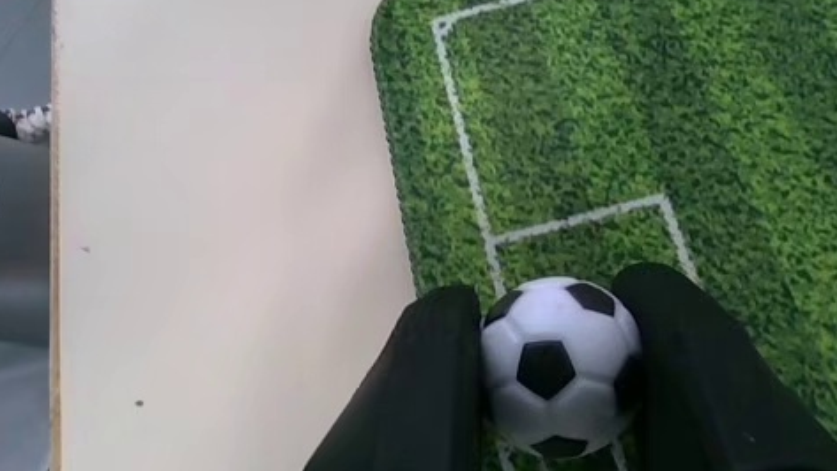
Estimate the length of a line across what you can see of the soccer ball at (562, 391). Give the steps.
Physical size ~ 2.2 cm
Opposite edges: (557, 278), (566, 458)
Size in pixels = sqrt((566 - 557)**2 + (458 - 278)**2) = 180 px
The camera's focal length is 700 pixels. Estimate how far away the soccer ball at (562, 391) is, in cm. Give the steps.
Depth = focal length * physical size / size in pixels = 700 * 2.2 / 180 = 8.6 cm
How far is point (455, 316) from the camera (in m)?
0.084
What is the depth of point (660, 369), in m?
0.076
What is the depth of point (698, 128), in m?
0.123
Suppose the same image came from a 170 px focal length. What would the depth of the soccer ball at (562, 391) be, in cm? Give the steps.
Depth = focal length * physical size / size in pixels = 170 * 2.2 / 180 = 2.1 cm
